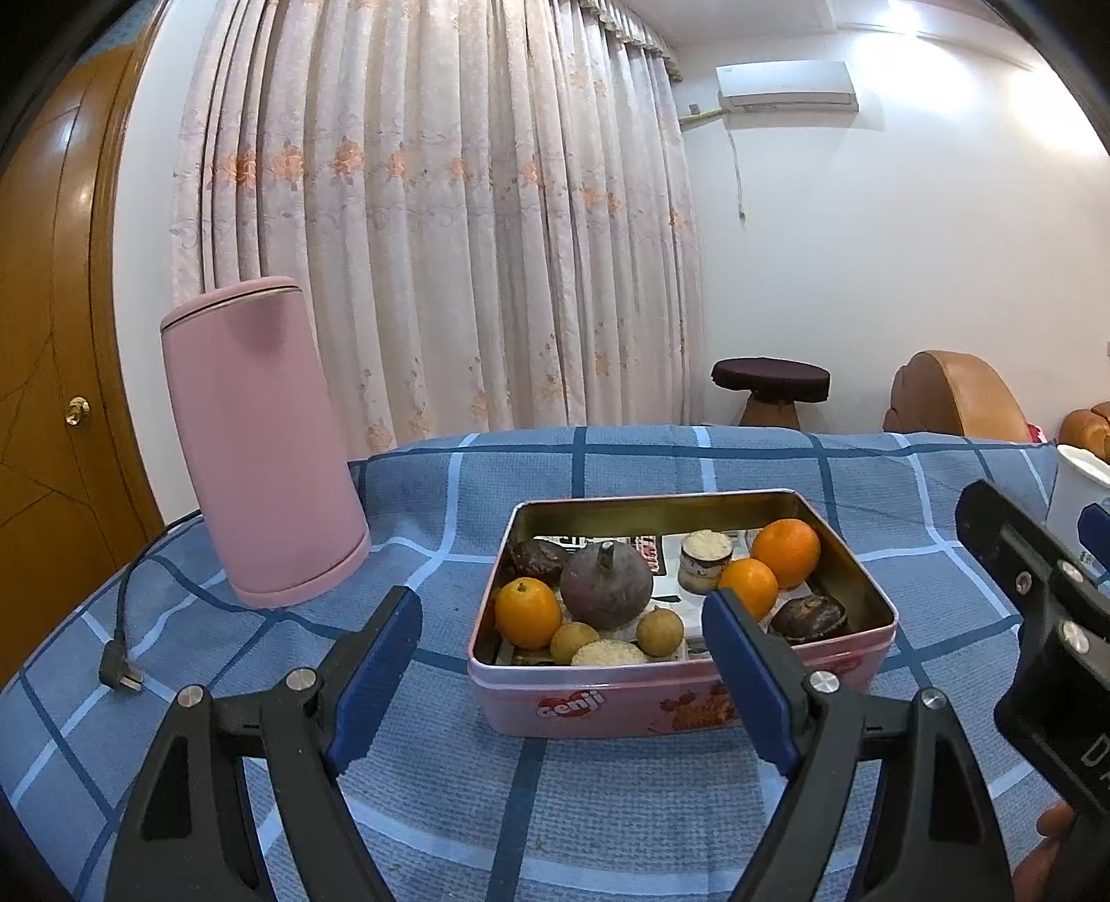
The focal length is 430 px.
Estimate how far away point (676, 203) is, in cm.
190.9
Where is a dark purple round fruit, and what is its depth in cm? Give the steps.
Position in the image: (605, 585)
Opposite edges: (568, 611), (646, 560)
Span in pixels = sqrt((646 - 568)^2 + (611 - 560)^2) = 93 px
Physical span ≈ 5.0 cm
Depth = focal length * physical span / span in pixels = 430 * 5.0 / 93 = 23.1 cm
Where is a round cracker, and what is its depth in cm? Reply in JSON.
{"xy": [605, 652], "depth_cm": 17.6}
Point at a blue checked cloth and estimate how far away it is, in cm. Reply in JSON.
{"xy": [624, 817], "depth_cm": 12.7}
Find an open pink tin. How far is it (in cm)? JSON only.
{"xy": [624, 694], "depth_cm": 15.3}
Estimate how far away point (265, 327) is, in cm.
21.4
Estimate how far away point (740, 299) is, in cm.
219.1
